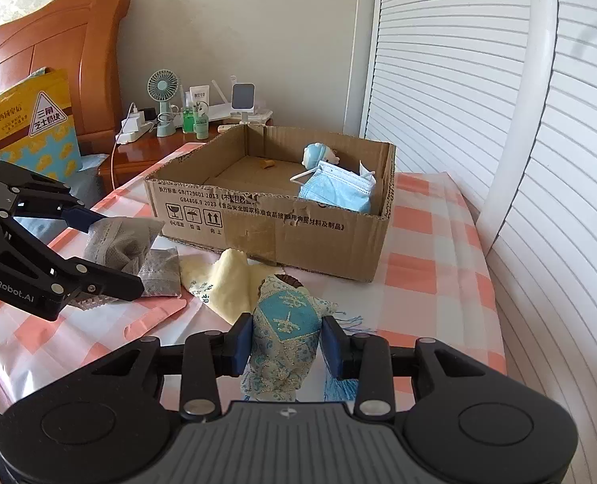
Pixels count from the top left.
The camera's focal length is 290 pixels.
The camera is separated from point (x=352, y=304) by 27 cm.
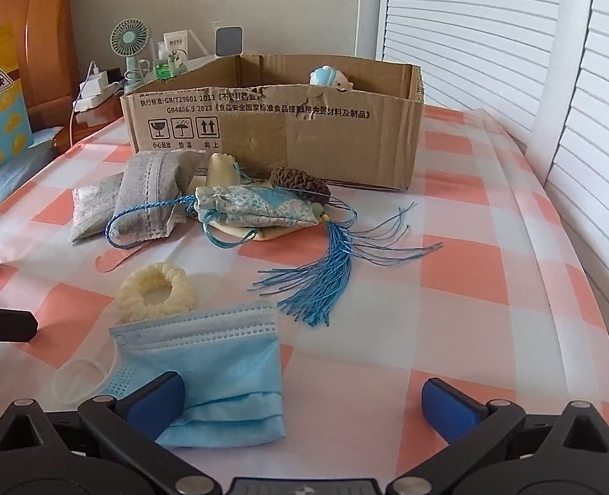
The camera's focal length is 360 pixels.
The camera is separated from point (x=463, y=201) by 28 cm.
